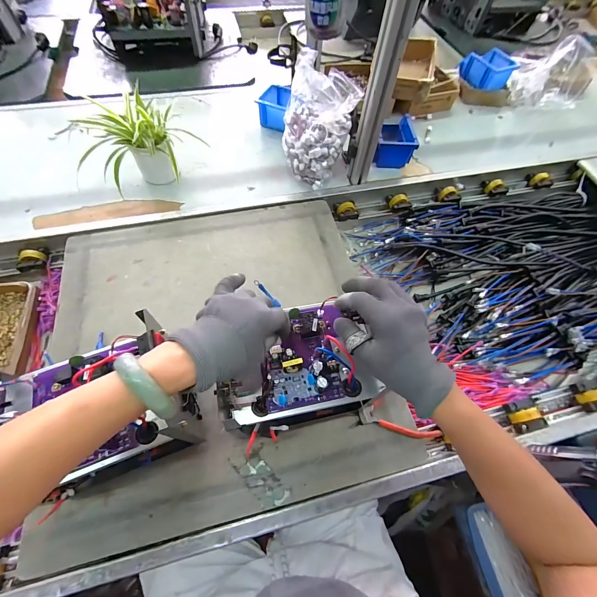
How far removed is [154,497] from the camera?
0.430m

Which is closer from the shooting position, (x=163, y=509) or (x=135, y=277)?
(x=163, y=509)

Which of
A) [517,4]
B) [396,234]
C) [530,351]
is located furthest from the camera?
[517,4]

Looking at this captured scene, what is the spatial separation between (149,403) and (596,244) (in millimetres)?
1015

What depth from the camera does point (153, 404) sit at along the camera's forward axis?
24.3cm

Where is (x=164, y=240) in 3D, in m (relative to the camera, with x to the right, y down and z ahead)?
(-0.298, -0.128, 0.657)

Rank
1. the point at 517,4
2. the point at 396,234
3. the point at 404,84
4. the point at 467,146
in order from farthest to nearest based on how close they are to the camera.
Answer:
the point at 517,4 → the point at 467,146 → the point at 404,84 → the point at 396,234

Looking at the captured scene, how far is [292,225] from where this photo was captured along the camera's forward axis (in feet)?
2.292

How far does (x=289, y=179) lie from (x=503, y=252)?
1.873ft

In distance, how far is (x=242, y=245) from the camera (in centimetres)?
66.0

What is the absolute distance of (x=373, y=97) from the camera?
1.922 feet

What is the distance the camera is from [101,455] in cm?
33.2

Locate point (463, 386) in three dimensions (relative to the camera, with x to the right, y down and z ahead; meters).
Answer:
(0.324, 0.174, 0.583)

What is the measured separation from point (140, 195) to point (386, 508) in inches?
40.42

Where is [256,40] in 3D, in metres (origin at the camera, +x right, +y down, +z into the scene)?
(-0.162, -0.990, 1.152)

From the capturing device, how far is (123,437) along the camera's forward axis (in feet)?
1.121

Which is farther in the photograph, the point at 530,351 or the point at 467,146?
the point at 467,146

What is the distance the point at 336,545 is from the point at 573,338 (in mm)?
597

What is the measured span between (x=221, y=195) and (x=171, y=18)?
0.730m

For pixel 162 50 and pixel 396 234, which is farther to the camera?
pixel 162 50

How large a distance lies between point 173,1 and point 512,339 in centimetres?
137.9

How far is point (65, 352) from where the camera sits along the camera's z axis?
1.729ft

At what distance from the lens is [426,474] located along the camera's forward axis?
0.447 meters
